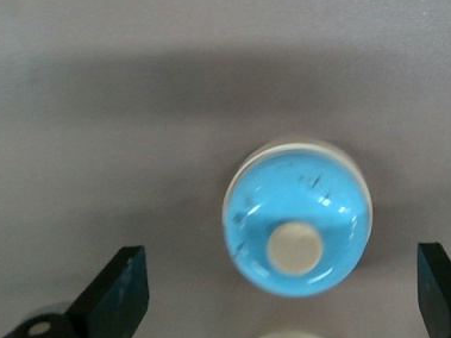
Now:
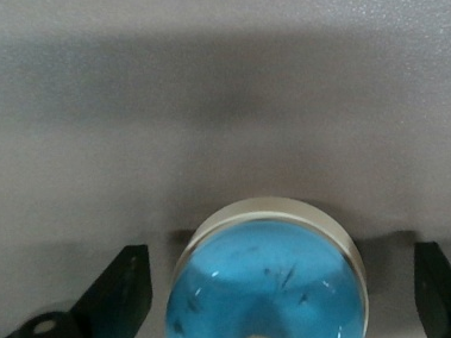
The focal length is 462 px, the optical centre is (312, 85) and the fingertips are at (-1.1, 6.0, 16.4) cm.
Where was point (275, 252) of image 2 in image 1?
[306, 167]
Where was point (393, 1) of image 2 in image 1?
out of view
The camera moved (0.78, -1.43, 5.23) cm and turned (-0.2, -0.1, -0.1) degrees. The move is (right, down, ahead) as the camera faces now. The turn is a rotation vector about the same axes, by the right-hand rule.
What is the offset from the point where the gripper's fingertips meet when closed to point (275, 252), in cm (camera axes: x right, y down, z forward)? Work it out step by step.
Same point in image 1: (306, 167)
Lens distortion: small
Without the rotation = (306, 167) rotated by (0.2, 0.1, 0.1) degrees = (307, 165)
Parallax in y = 165 - 252 = -87 px
Pixels from centre = 165 - 85 = 80 px
Depth = (focal length * move down - pixels from centre * move ahead) / parallax = (462 * (-1.43) - 80 * 5.23) / (-87) = (-660.66 - 418.4) / (-87) = -1079.06 / (-87) = 12.4 cm
Right of the camera = (x - centre x) * depth / focal length = (275 - 312) * 12.4 / 462 = -1.0 cm
Down from the camera = (y - centre y) * depth / focal length = (252 - 85) * 12.4 / 462 = 4.5 cm
From the fingertips = (right, down, depth) - fingertips = (-1.0, 4.5, 12.4) - (-1.1, 6.0, 16.4) = (0.1, -1.5, -4.0) cm
Between the fingers? no
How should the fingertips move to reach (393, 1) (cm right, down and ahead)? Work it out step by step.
Same point in image 1: out of view, so can't triangulate
Estimated depth ~ 14.4 cm
Right of the camera = (x - centre x) * depth / focal length = (393 - 312) * 14.4 / 462 = 2.5 cm
Down from the camera = (y - centre y) * depth / focal length = (1 - 85) * 14.4 / 462 = -2.6 cm
From the fingertips = (right, down, depth) - fingertips = (2.5, -2.6, 14.4) - (-1.1, 6.0, 16.4) = (3.6, -8.6, -2.0) cm
Between the fingers? no
